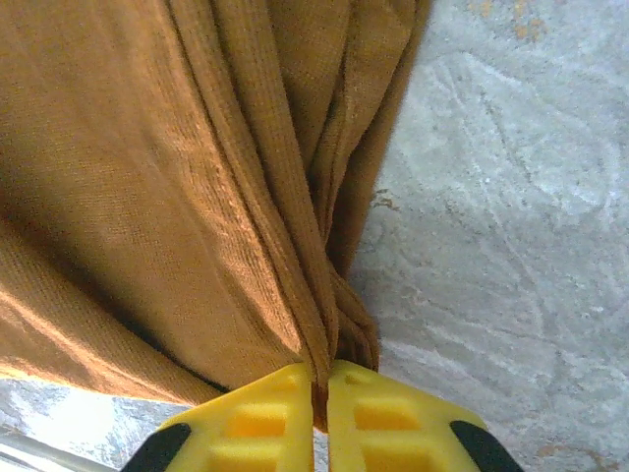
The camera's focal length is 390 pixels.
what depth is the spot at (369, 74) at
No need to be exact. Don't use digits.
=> Eight centimetres.
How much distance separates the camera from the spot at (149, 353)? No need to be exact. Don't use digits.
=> Twelve centimetres.
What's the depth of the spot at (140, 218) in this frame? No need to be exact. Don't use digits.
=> Eleven centimetres.
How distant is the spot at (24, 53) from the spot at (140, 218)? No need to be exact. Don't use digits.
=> Five centimetres.
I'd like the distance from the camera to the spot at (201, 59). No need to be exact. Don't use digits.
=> Eight centimetres.
